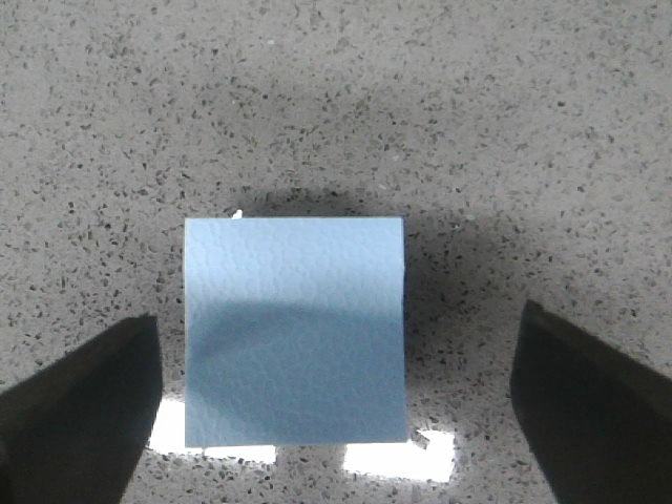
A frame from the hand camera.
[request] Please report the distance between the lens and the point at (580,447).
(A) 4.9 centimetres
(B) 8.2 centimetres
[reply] B
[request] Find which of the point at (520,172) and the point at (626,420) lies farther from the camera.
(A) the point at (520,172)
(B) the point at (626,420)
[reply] A
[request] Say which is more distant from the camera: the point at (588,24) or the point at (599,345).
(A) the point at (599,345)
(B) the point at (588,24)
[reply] B
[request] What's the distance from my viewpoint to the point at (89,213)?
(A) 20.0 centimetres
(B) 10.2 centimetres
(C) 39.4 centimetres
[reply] A
